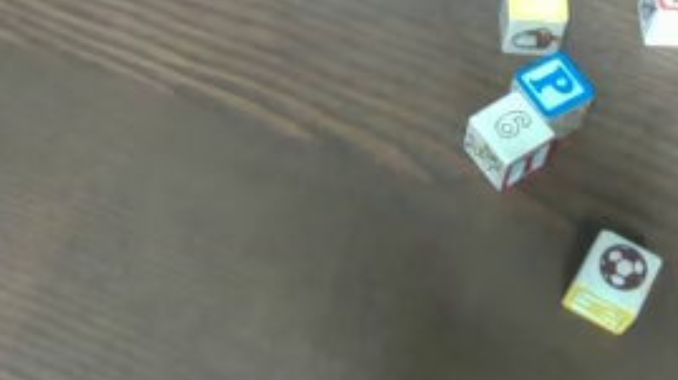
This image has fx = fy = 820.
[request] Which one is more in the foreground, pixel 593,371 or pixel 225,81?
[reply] pixel 593,371
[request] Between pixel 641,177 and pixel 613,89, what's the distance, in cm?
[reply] 5.3 cm
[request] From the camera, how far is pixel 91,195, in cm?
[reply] 40.4 cm
